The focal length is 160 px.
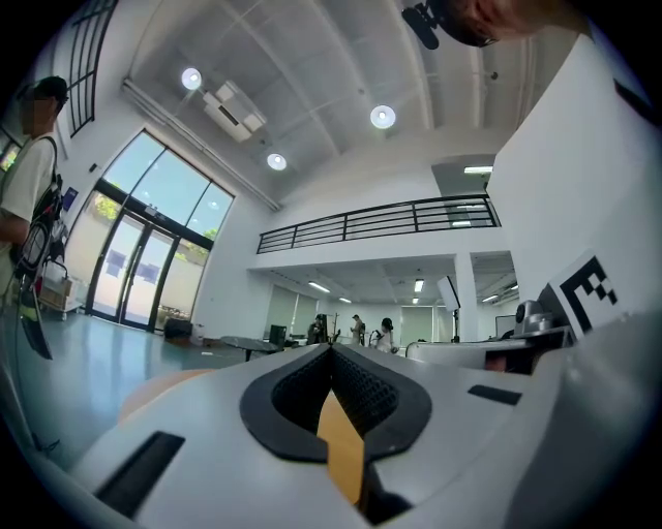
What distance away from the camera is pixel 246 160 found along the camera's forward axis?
3.873 meters

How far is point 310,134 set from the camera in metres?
3.464

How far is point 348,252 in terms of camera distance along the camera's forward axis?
2848mm

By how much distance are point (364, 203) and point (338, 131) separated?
2414 mm

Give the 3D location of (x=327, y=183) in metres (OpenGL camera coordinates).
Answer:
(-0.050, 2.451, -4.045)

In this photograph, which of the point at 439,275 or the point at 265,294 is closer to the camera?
the point at 439,275

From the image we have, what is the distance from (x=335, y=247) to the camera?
3.018 m

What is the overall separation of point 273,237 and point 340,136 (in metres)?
3.530

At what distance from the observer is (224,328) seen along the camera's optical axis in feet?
11.802

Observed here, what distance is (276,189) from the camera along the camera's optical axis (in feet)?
16.449

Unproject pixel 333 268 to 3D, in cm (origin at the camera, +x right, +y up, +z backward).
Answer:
(11.1, 6.3, -394.0)

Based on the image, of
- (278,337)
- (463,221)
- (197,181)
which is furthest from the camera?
(278,337)

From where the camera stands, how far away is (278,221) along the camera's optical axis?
464.8 centimetres

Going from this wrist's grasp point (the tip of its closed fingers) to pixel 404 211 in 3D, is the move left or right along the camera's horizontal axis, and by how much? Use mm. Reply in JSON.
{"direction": "right", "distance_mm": 1442}

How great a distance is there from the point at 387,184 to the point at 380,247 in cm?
175.6

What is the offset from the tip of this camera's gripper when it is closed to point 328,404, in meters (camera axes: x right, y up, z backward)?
(-0.012, -0.607, -0.522)

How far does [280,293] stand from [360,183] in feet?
14.602

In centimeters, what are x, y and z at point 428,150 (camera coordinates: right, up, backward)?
(241.6, 293.3, -286.6)

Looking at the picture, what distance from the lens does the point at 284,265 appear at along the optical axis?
11.627 feet

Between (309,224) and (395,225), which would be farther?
(309,224)

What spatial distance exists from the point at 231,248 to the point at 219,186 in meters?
1.903

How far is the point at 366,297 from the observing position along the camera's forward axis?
19.307ft

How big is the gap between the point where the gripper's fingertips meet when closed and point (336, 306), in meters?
6.219

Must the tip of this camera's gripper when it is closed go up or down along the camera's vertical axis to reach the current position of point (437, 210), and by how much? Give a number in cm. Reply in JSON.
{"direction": "up", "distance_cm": 118.7}

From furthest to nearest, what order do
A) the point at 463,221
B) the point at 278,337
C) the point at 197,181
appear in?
the point at 278,337 → the point at 197,181 → the point at 463,221

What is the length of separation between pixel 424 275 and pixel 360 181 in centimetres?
280.8
